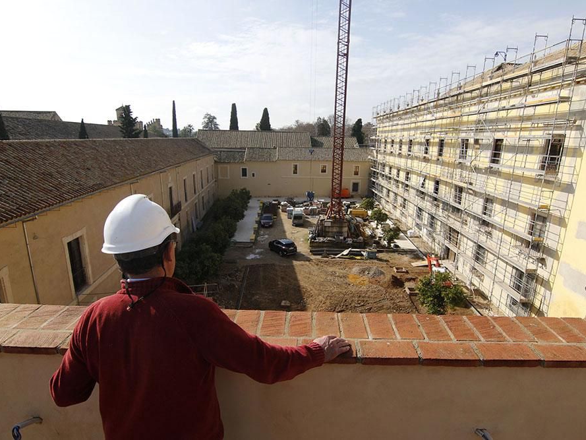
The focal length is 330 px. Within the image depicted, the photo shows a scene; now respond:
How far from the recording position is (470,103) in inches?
609

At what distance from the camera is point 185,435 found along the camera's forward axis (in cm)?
148

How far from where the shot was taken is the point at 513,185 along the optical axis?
12344mm

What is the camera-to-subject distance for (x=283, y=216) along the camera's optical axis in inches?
1122

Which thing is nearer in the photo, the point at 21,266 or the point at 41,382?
the point at 41,382

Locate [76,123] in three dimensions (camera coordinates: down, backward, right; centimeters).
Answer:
(-925, -3253, -2080)

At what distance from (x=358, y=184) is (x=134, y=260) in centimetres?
3530

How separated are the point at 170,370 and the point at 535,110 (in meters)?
14.1

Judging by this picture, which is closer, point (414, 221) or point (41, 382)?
point (41, 382)

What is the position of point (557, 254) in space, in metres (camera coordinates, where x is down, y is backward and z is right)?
(1.12, -10.48, 8.68)

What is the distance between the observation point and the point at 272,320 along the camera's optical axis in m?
2.05

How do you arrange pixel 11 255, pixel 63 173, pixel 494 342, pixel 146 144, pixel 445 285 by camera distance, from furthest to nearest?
pixel 146 144
pixel 445 285
pixel 63 173
pixel 11 255
pixel 494 342

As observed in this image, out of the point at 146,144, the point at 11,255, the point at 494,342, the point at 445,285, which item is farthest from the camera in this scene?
the point at 146,144

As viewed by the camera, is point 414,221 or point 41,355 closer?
point 41,355

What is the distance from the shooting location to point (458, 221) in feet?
54.9

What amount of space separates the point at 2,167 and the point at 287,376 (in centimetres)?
1018

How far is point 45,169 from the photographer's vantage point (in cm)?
954

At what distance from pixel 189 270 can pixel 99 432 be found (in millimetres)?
11734

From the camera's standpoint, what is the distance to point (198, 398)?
1470 millimetres

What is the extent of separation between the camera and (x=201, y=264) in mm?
14007

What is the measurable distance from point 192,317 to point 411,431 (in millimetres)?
1507

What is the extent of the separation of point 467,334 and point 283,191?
34114 mm

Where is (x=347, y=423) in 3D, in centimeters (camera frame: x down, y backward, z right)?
(119, -192, 32)
